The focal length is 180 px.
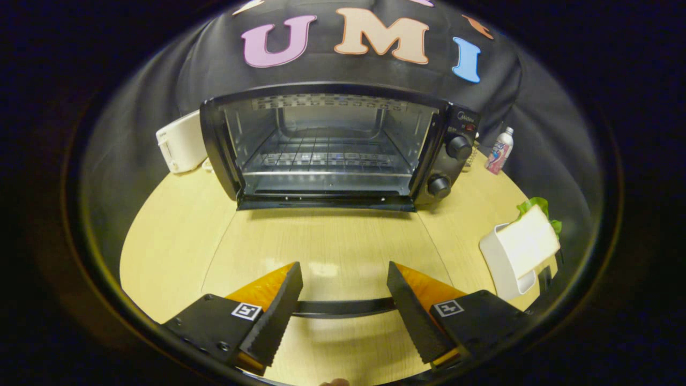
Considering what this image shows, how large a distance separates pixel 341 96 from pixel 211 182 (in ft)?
1.074

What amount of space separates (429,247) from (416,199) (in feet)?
0.286

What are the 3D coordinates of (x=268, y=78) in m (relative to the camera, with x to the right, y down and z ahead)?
(-0.286, -0.506, 0.437)

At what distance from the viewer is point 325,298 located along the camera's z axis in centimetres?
16.6

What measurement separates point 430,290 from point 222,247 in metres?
0.250

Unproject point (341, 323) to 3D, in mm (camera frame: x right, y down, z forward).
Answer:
(-6, 151, 144)

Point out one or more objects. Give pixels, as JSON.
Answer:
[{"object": "white appliance", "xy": [179, 141]}, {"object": "white container", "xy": [503, 266]}, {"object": "small bottle", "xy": [499, 151]}, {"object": "black toaster oven", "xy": [333, 145]}, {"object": "glass door", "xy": [327, 203]}]

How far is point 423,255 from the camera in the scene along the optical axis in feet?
0.732

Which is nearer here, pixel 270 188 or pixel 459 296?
pixel 459 296

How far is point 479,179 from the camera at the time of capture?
39.3cm

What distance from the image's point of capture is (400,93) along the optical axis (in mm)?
138

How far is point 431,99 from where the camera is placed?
14.1 cm

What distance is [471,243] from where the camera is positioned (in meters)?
0.237

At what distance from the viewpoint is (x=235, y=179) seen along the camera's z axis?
19.6cm

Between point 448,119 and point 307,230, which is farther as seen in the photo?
point 307,230

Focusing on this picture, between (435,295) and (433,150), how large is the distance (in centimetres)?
18.1

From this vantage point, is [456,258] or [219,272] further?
[456,258]

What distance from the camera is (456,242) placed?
24.2 cm
